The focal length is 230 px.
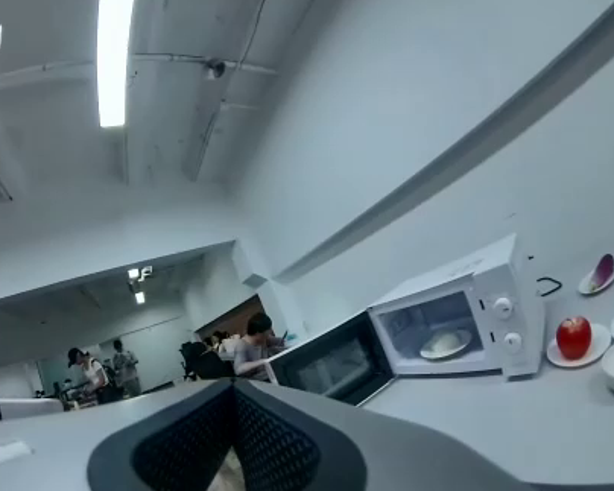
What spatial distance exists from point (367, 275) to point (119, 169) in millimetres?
3034

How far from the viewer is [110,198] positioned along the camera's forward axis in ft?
6.670

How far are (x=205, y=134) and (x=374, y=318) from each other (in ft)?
8.252

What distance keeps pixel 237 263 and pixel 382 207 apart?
6.407 feet

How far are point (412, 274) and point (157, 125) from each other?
2.760 meters

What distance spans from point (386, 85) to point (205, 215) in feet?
7.680

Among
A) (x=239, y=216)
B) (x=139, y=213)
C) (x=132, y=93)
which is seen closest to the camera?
(x=132, y=93)

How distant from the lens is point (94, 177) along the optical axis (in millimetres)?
2000

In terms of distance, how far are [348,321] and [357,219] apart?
1.287 m

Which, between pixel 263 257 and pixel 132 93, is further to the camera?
pixel 263 257

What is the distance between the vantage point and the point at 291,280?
8.997 feet

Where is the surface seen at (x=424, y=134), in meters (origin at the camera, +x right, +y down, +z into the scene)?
(0.728, -0.660, 1.334)

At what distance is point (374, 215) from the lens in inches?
72.69

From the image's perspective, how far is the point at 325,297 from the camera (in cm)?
238.7

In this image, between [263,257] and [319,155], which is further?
[263,257]

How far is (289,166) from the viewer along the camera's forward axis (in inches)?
86.79

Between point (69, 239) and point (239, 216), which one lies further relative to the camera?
point (239, 216)

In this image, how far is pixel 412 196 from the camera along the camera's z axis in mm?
1614

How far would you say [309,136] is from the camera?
1952 millimetres

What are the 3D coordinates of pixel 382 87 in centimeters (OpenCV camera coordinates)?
(54.2, -103.8, 142.4)

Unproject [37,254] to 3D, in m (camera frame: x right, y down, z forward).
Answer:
(-2.640, 0.019, 1.296)

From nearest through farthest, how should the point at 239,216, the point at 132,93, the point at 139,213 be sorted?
the point at 132,93 → the point at 139,213 → the point at 239,216

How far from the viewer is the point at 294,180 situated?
2196 mm
